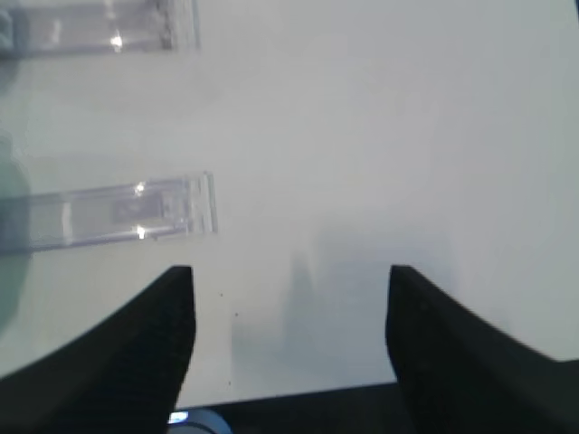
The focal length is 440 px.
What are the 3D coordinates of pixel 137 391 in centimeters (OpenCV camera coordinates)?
(-2.8, 3.4, 8.1)

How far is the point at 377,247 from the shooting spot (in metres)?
0.280

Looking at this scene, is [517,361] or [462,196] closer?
[517,361]

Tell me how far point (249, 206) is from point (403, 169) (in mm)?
104

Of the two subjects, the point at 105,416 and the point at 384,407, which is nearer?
the point at 105,416

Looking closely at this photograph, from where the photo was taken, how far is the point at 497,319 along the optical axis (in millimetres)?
275

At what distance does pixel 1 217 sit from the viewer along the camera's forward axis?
27.0 centimetres

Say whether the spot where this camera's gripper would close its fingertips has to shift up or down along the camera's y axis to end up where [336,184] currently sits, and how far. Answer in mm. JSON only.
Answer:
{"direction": "up", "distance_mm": 37}

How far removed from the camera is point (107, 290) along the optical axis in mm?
265

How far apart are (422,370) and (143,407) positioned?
0.058m

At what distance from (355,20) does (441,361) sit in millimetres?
273

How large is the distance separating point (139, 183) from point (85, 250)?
0.170 feet

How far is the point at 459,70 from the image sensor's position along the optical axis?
30.6 cm

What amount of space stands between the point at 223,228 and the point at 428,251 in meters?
0.131

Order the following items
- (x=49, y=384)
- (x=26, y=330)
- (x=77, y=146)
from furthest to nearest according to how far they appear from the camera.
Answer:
1. (x=77, y=146)
2. (x=26, y=330)
3. (x=49, y=384)

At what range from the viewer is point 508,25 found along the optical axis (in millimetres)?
314

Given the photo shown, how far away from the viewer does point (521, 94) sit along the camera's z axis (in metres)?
0.305

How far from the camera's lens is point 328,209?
28.3 cm

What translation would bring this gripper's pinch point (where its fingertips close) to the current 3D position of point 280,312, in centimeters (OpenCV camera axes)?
(-0.7, 4.1, 14.5)

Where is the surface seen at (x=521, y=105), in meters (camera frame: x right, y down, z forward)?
(0.157, -0.067, 0.304)

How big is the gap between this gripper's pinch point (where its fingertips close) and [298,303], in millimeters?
151

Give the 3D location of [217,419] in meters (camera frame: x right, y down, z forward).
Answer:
(-0.043, 0.124, 0.255)

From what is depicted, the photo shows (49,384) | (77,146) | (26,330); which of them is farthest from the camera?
(77,146)

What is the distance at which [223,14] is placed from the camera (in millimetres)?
304

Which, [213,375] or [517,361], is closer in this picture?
[517,361]

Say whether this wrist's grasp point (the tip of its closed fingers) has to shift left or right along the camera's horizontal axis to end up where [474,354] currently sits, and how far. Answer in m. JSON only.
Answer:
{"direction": "right", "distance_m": 0.031}

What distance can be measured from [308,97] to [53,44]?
17.1cm
